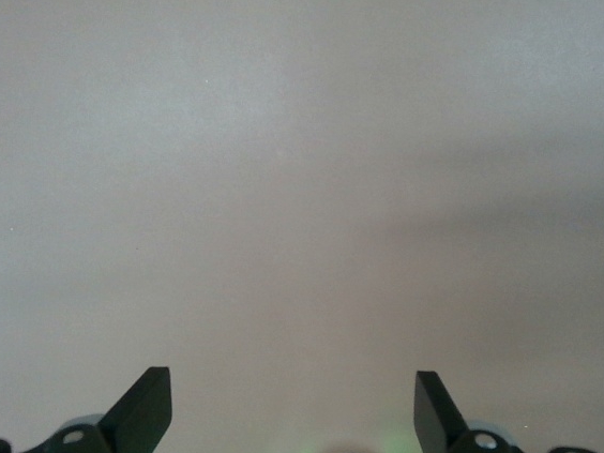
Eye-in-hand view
Question: Check: the point at x=449, y=370 nearer than 12 in to camera?
(A) Yes
(B) No
Answer: B

Question: Can you tell how far the point at x=315, y=439 is from the camera?
(A) 12.7 in
(B) 18.5 in
(C) 27.1 in
(D) 39.5 in
Answer: C

Question: Which one is farther, camera-wise: the point at x=136, y=30 or the point at x=35, y=313?
(A) the point at x=136, y=30
(B) the point at x=35, y=313
Answer: B

Question: How far back from the lens is the point at x=260, y=194?
(A) 23.6 in
(B) 46.5 in
(C) 91.8 in
(D) 181.0 in
Answer: A

Question: what depth is the point at x=537, y=104 at
(A) 9.6 in
(B) 21.2 in
Answer: B

Question: camera to the point at x=103, y=274 distance pls
(A) 8.1 in
(B) 14.4 in
(C) 25.6 in
(D) 4.5 in
Answer: C

Question: If I drew a straight line from the point at x=449, y=370 to the point at x=35, y=313, how long would it be?
(A) 26.2 in
(B) 51.3 in
Answer: A

